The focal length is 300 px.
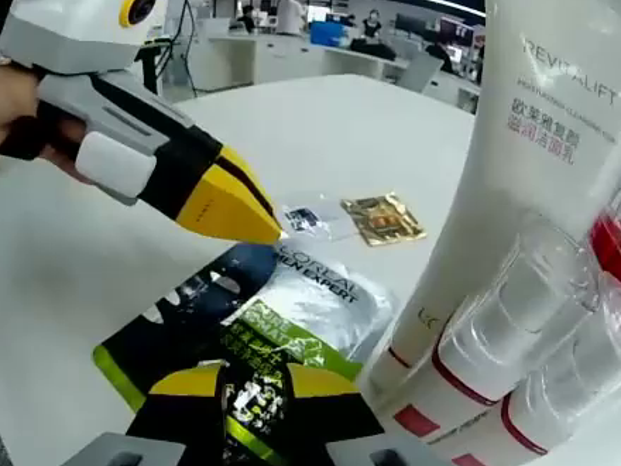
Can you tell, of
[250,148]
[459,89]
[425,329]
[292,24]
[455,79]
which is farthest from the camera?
[292,24]

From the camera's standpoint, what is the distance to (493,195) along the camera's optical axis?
0.242 feet

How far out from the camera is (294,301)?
18.0 centimetres

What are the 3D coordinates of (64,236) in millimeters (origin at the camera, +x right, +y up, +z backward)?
(-202, -3, -186)

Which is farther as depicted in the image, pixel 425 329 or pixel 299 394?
pixel 425 329

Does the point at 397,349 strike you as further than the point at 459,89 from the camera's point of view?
No

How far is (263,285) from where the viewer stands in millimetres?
185

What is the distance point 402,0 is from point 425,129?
456.6 cm

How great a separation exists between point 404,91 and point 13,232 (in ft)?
3.463

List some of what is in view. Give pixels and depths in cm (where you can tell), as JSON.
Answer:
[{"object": "flat black-and-green foil sachet pack", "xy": [251, 326], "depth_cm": 16.0}, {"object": "tall white upright tube", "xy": [522, 163]}]

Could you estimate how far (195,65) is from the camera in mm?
2826

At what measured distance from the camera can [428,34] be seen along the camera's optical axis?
3483mm

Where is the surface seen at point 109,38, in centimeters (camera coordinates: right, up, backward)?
(-8.8, 9.2, -9.3)

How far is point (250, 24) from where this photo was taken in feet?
10.247

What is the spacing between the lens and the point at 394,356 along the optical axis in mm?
125

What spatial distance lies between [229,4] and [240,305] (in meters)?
5.438

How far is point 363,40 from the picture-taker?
2.217m

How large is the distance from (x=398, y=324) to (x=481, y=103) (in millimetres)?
98
